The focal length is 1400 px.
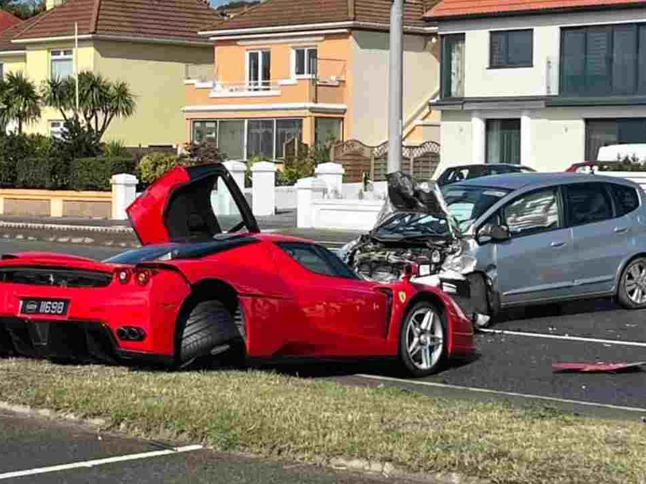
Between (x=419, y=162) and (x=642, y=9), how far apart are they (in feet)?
34.8

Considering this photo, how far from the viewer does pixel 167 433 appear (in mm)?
8838

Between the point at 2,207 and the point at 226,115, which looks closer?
the point at 2,207

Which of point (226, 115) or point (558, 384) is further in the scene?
point (226, 115)

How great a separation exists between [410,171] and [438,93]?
176 inches

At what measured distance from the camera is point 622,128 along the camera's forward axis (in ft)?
133

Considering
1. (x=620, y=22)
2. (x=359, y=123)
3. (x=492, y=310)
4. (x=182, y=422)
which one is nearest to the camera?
(x=182, y=422)

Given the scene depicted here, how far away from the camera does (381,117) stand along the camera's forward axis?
52107 mm

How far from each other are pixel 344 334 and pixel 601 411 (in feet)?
7.92

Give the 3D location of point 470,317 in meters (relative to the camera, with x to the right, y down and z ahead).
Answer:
(1.55, 0.80, 14.73)

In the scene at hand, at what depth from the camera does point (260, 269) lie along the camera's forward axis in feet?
37.6

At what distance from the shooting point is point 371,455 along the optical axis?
8.06 metres

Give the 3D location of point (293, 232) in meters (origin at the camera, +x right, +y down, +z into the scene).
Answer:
(-0.72, -0.23, 33.50)

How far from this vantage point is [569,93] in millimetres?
41199

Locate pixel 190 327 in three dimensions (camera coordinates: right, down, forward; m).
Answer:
(-1.03, 0.66, 10.85)

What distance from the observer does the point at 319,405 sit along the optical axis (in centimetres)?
948

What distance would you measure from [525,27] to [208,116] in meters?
15.5

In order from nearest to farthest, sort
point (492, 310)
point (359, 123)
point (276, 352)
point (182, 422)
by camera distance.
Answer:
1. point (182, 422)
2. point (276, 352)
3. point (492, 310)
4. point (359, 123)

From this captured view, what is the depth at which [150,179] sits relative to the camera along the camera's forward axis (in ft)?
133

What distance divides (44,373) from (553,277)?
743 cm

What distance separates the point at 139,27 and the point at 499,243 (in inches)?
1782

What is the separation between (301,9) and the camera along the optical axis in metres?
53.2

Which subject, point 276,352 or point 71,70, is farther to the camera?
point 71,70
